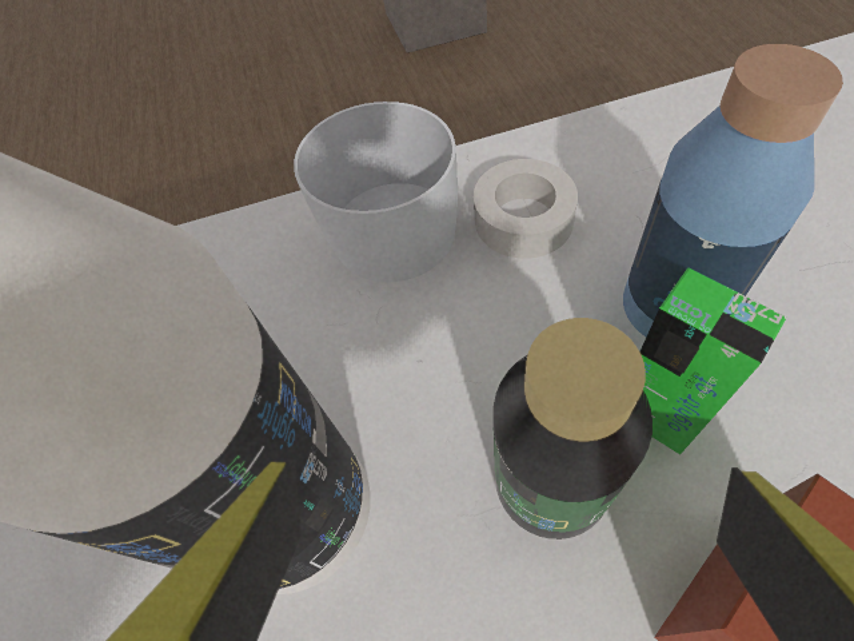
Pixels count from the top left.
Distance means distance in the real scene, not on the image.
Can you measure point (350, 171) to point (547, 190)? 10.8 centimetres
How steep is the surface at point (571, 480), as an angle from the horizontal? 61 deg
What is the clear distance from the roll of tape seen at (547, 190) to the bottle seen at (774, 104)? 3.9 centimetres
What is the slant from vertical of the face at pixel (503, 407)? 29 deg
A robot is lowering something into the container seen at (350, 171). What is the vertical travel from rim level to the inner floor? 5.0 centimetres
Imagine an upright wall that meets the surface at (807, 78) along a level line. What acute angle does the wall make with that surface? 90 deg
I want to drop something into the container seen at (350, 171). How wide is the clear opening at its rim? 7.2 centimetres
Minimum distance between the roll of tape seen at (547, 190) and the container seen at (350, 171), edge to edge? 0.9 centimetres
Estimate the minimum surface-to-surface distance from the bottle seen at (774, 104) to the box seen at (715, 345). 2.3 centimetres
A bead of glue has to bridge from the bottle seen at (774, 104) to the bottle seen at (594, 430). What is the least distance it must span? 5.8 centimetres
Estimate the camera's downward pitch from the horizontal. 57 deg
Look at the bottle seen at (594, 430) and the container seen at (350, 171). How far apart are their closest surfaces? 9.4 centimetres
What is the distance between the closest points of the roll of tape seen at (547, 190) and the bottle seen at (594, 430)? 9.1 centimetres
